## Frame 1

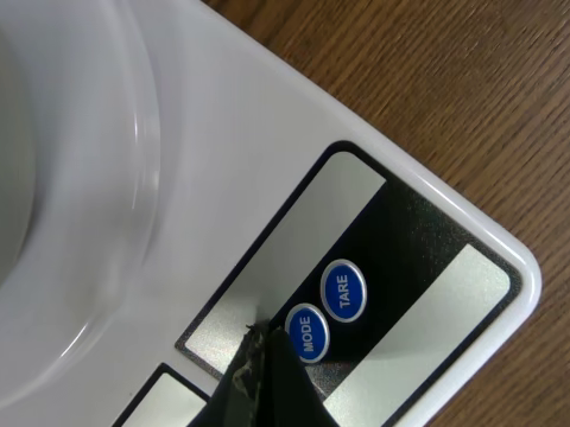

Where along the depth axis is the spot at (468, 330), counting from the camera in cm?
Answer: The depth at the spot at (468, 330) is 9.2 cm.
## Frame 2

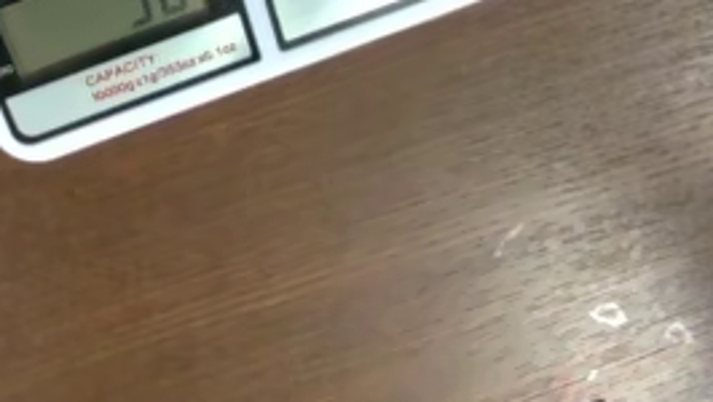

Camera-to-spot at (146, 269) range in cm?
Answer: The camera sees the spot at (146, 269) at a depth of 25.4 cm.
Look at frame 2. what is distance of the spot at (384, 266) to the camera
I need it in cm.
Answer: From where the picture was taken, the spot at (384, 266) is about 27.7 cm away.
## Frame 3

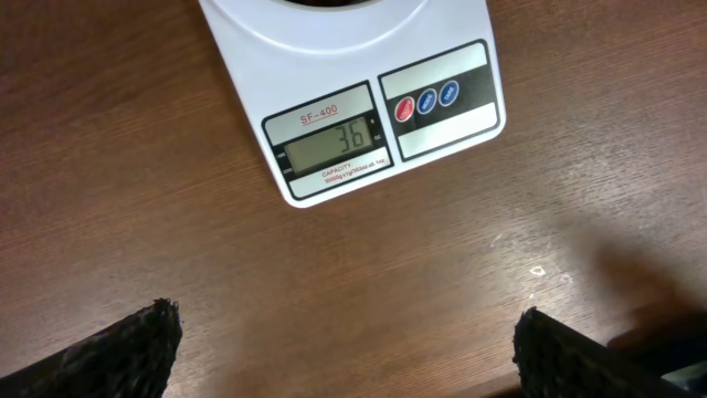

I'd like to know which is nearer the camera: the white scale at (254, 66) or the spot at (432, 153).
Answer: Looking at the white scale at (254, 66) and the spot at (432, 153), what sits nearer the lens is the white scale at (254, 66).
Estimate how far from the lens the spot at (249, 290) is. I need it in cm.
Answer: The picture puts the spot at (249, 290) at a depth of 25.9 cm.
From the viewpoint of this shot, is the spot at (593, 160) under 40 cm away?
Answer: yes
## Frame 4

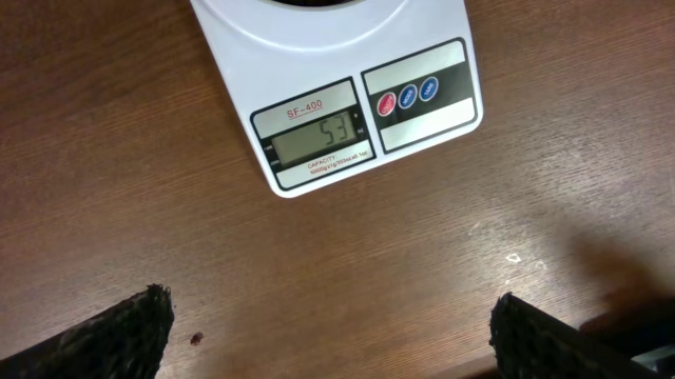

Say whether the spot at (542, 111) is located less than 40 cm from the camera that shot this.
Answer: yes
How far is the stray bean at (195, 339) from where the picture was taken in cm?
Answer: The stray bean at (195, 339) appears at a camera distance of 26.8 cm.
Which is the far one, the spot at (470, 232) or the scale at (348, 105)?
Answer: Checking the spot at (470, 232) against the scale at (348, 105), the farther from the camera turns out to be the spot at (470, 232).
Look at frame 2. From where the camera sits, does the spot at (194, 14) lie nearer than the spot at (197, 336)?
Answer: yes
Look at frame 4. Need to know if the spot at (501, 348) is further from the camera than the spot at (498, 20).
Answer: no
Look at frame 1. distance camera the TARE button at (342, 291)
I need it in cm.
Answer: The depth of the TARE button at (342, 291) is 9.3 cm.
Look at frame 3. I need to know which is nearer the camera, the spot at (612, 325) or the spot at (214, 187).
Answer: For the spot at (612, 325) versus the spot at (214, 187), closer to the camera is the spot at (214, 187).
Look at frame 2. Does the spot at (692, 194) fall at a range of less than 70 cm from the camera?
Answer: yes
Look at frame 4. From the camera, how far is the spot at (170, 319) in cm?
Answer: By my estimate, the spot at (170, 319) is 9.5 cm from the camera.
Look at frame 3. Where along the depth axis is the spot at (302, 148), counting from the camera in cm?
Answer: The spot at (302, 148) appears at a camera distance of 22.0 cm.
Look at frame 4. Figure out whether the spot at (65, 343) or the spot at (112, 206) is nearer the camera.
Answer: Out of the spot at (112, 206) and the spot at (65, 343), closest to the camera is the spot at (65, 343).
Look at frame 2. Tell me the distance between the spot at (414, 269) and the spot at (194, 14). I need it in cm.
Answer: The spot at (414, 269) and the spot at (194, 14) are 10.9 cm apart.
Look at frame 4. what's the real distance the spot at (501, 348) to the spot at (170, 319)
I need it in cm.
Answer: From the spot at (501, 348) to the spot at (170, 319) it is 9.3 cm.
